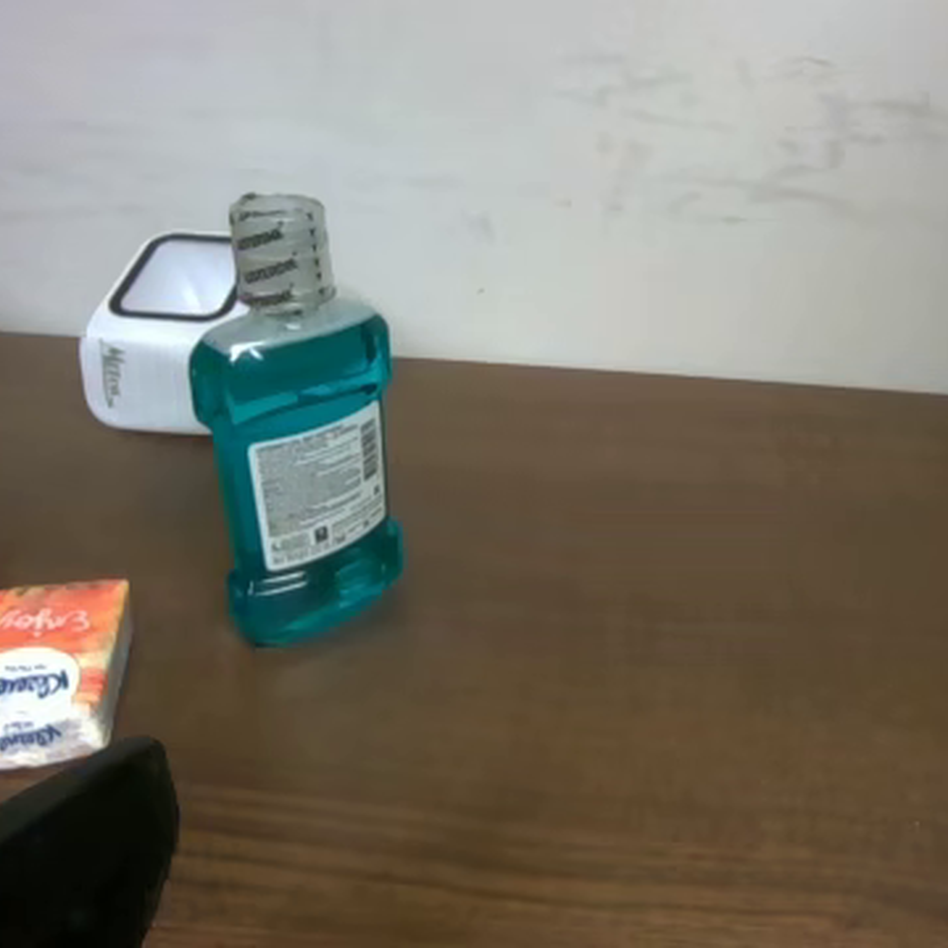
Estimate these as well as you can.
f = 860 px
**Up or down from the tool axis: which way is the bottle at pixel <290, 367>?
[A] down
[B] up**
A

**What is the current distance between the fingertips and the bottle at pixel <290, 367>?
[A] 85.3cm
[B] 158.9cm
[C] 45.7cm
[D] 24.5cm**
D

